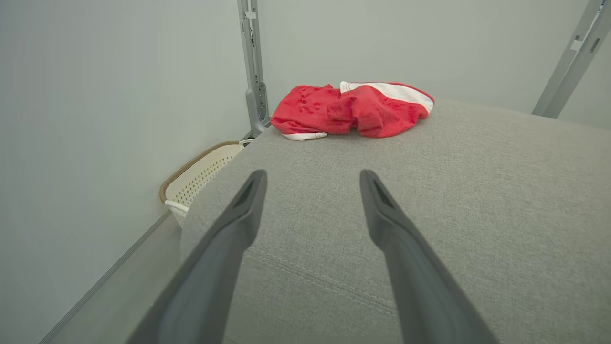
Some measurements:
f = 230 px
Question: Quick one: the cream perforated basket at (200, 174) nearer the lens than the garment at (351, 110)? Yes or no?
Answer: no

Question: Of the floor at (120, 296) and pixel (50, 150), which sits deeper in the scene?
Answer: Probably the floor at (120, 296).

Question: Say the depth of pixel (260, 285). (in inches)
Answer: It's roughly 9.2 inches from the lens.

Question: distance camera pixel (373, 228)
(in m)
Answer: Approximately 0.085 meters.

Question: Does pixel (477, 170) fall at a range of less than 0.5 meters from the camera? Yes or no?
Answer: yes

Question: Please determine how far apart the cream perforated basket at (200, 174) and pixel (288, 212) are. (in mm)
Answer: Roughly 506 millimeters in a straight line.

